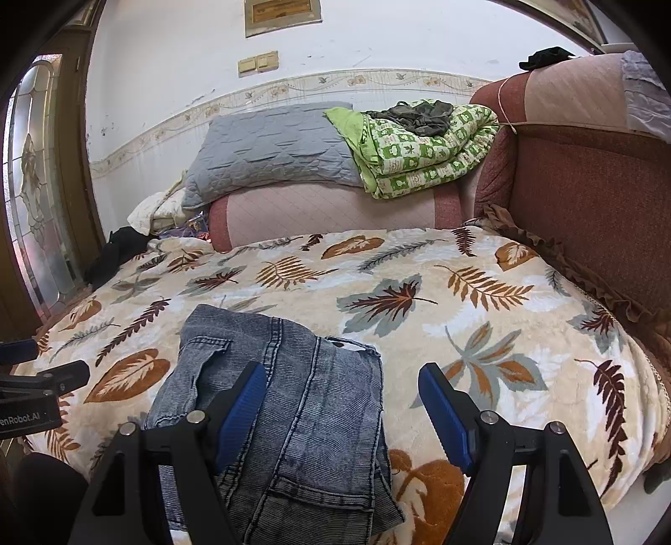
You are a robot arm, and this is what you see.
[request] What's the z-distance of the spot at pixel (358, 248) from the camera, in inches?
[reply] 23.5 in
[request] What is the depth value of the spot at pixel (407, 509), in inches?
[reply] 5.4 in
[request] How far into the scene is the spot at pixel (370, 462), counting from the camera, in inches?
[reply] 6.1 in
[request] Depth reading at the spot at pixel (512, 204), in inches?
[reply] 25.2 in
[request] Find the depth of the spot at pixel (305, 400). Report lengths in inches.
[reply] 7.3 in
